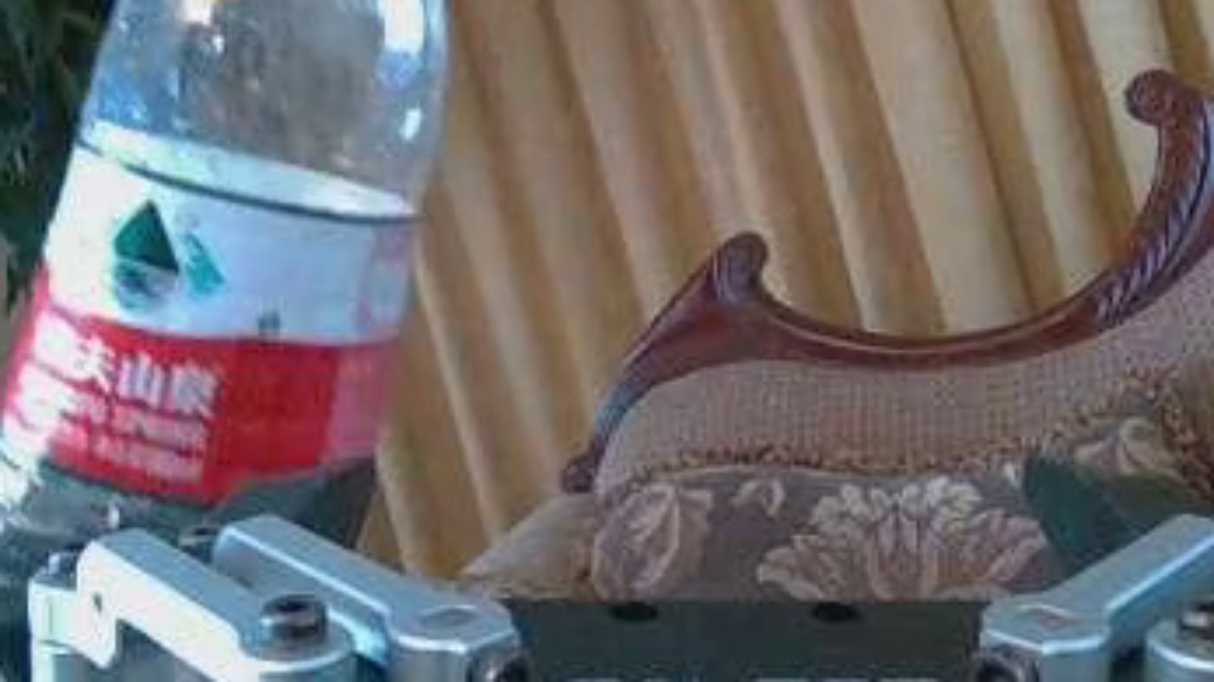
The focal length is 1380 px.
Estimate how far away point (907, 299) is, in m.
2.315
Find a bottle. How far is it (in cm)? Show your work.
Pixel: (211, 330)
Edge pixels: (81, 129), (415, 219)
Apparent size = √((415 - 81)² + (219 - 129)²) = 346 px
True size ≈ 6.1 cm
Distance from the camera = focal length · true size / apparent size = 1380 · 6.1 / 346 = 24.3 cm
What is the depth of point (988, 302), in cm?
222.9
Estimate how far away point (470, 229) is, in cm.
263.5
